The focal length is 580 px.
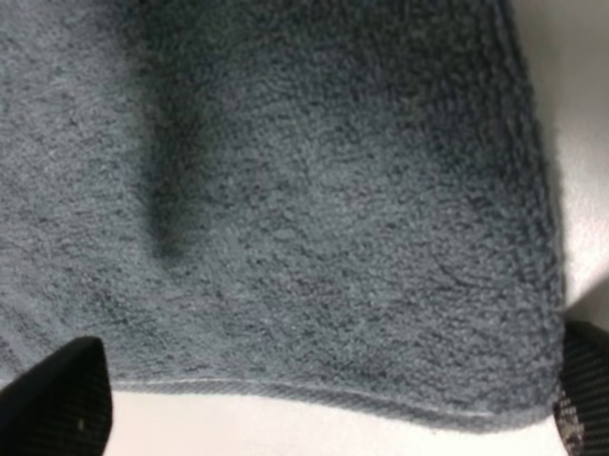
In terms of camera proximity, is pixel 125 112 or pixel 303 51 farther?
pixel 125 112

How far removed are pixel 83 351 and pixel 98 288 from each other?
47 millimetres

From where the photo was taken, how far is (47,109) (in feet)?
0.42

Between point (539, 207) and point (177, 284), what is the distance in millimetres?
88

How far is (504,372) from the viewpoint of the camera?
0.12 metres

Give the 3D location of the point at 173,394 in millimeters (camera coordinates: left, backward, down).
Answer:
(42, -179, 50)

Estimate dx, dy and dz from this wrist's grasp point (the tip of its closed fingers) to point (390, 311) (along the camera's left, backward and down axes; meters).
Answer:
(-0.015, -0.004, -0.013)

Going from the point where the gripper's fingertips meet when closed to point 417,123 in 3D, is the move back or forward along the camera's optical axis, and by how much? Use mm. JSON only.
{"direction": "back", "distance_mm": 24}

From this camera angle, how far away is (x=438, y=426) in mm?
137

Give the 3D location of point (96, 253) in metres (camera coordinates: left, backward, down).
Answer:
(0.055, -0.150, 0.005)

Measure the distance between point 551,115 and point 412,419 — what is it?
0.262 feet

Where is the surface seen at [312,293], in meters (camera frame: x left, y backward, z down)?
(-0.001, -0.132, 0.014)

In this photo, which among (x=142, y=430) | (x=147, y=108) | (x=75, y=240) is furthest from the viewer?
(x=142, y=430)

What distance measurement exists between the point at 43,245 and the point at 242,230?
2.46 inches

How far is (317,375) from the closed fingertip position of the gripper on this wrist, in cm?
2.7

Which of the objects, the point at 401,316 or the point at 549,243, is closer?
the point at 549,243

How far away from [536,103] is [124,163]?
0.280ft

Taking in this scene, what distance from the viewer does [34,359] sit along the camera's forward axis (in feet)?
0.62

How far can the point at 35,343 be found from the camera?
18.5cm

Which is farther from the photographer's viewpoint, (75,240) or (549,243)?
(75,240)

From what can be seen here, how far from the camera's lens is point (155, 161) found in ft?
0.41

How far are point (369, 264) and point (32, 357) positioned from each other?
0.420 ft

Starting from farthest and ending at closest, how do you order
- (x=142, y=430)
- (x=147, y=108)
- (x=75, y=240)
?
(x=142, y=430), (x=75, y=240), (x=147, y=108)

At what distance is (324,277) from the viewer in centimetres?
12.8

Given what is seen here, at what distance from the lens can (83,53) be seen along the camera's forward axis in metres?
0.12

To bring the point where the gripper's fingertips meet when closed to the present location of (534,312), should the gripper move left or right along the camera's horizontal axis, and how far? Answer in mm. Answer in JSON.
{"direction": "right", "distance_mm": 40}

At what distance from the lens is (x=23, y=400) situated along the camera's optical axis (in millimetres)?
96
